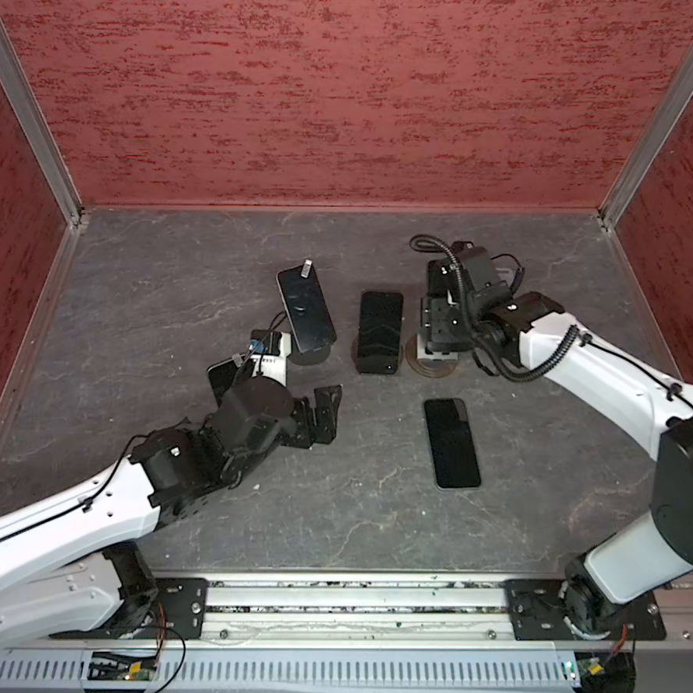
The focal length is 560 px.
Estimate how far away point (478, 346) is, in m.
0.664
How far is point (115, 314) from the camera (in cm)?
105.9
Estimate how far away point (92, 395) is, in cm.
95.9
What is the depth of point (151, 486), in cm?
53.0
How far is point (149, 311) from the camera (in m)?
1.065
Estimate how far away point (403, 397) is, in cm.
96.0
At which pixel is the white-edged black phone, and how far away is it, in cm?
(454, 454), 88.6 cm
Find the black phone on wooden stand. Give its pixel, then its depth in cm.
(380, 315), 92.1 cm
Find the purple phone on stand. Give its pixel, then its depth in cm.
(304, 300), 96.2 cm
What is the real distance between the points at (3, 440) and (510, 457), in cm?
82.6
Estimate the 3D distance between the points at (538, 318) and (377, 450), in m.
0.396
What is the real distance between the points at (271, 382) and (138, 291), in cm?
57.8
